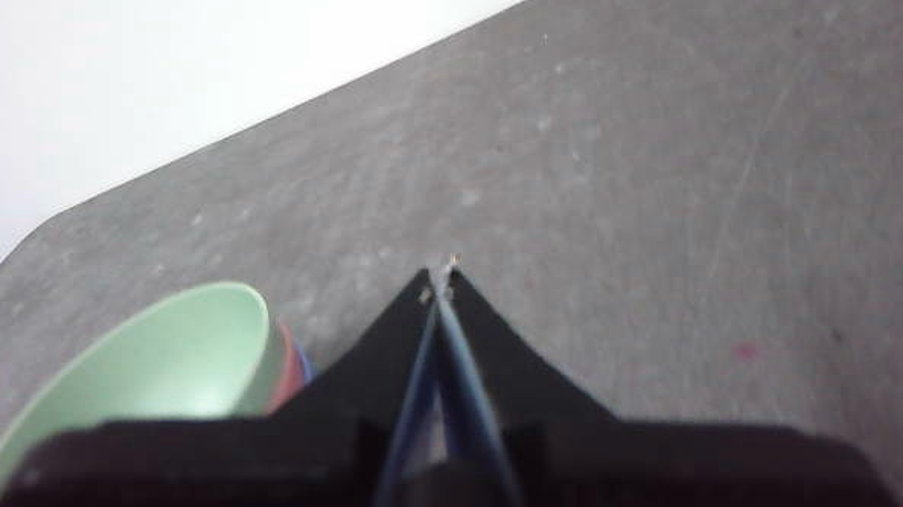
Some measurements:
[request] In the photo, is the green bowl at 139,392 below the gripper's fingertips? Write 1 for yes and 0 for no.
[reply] 1
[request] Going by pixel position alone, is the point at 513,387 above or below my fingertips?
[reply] below
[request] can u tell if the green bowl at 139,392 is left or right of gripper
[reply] left
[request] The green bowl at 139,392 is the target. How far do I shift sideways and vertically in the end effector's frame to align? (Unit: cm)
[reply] 16.8cm left; 19.3cm down
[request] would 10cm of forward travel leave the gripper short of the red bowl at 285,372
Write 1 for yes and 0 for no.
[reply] 1
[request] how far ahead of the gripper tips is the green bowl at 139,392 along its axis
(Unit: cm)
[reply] 19.8cm
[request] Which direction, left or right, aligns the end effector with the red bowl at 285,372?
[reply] left
